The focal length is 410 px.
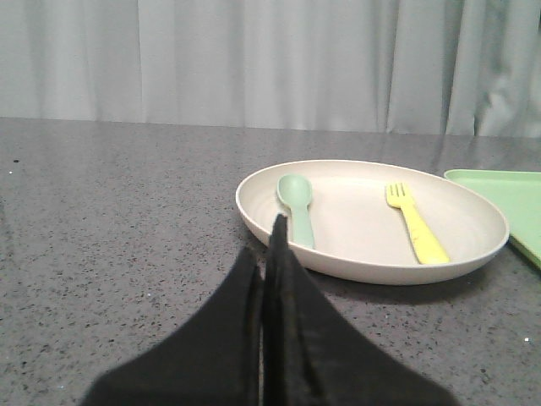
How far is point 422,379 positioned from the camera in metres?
0.061

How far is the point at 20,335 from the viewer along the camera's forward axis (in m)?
0.232

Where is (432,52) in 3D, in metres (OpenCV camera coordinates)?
(0.272, -0.223, 0.705)

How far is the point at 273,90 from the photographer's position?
731mm

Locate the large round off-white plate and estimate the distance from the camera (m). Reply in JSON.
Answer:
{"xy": [254, 209], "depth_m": 0.375}

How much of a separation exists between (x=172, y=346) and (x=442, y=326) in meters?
0.230

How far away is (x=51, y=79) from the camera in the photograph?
0.717m

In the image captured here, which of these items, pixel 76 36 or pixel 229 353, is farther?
pixel 76 36

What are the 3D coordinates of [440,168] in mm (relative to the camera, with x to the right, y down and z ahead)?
(228, -21, 561)

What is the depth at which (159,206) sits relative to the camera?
403 millimetres

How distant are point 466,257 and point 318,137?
0.409 m

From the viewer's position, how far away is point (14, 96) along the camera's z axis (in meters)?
0.729

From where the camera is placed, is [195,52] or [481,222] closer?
[481,222]

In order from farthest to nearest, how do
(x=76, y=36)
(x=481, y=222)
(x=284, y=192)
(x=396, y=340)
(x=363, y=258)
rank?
1. (x=76, y=36)
2. (x=284, y=192)
3. (x=481, y=222)
4. (x=363, y=258)
5. (x=396, y=340)

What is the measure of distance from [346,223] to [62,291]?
232 mm

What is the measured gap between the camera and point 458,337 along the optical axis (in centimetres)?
24.5

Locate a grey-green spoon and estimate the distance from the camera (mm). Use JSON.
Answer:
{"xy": [296, 205], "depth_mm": 383}

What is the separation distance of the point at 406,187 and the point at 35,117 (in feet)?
2.136

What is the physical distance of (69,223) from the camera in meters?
0.363

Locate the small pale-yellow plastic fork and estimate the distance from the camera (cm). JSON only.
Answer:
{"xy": [416, 222], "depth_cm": 35.9}
